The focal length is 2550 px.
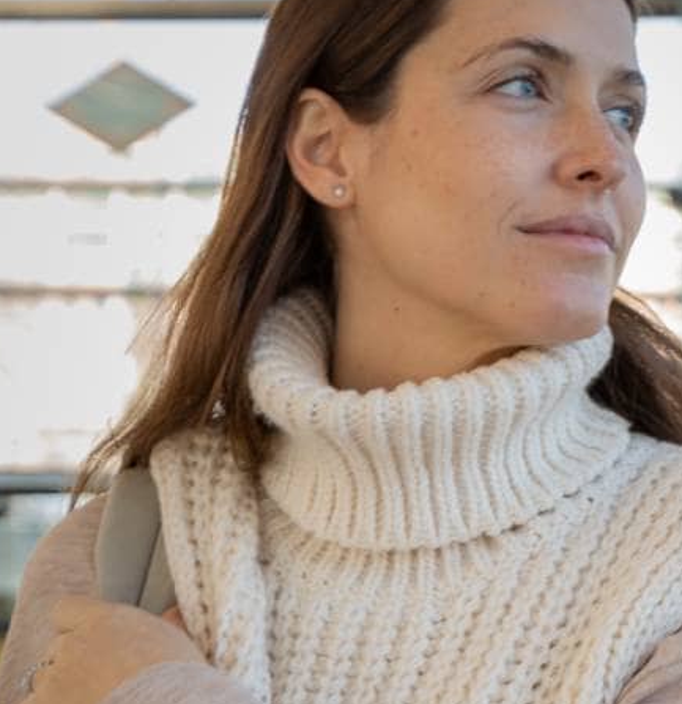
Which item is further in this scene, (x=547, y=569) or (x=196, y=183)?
(x=196, y=183)

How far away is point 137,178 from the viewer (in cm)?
1769

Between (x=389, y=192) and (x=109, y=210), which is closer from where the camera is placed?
(x=389, y=192)

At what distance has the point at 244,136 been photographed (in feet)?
5.19

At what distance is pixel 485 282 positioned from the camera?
1.40 metres

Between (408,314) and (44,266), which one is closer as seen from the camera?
(408,314)

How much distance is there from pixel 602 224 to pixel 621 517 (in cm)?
16

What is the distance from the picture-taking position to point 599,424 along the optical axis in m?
1.43

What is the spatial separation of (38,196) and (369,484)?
1649cm

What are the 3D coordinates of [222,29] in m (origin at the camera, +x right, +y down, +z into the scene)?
(-0.79, -2.17, 17.28)

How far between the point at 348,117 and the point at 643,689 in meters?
0.41

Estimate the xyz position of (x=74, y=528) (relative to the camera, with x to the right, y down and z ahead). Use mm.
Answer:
(-157, 104, 1513)

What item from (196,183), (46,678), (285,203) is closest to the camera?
(46,678)

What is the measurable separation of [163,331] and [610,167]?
0.41 metres

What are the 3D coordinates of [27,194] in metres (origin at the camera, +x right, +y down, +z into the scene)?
(-2.16, -1.08, 17.71)

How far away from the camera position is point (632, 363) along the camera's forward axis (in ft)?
5.23

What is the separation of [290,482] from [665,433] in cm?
27

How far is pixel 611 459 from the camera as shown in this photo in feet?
4.62

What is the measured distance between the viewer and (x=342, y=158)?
1509 millimetres

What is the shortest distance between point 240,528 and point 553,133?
279 millimetres

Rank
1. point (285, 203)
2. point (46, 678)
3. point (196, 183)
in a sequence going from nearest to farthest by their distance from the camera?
point (46, 678) → point (285, 203) → point (196, 183)

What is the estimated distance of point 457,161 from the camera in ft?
4.64

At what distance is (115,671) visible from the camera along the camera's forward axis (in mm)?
1286
